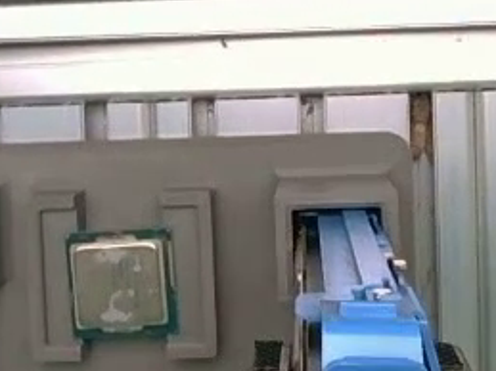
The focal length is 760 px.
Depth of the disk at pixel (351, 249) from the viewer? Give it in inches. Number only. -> 7.5
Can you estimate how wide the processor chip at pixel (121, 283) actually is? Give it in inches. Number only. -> 1.4
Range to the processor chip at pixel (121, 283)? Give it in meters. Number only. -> 0.262
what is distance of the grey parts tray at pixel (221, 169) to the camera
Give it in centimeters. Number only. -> 27.3
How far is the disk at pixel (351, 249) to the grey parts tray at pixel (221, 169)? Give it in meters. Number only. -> 0.092
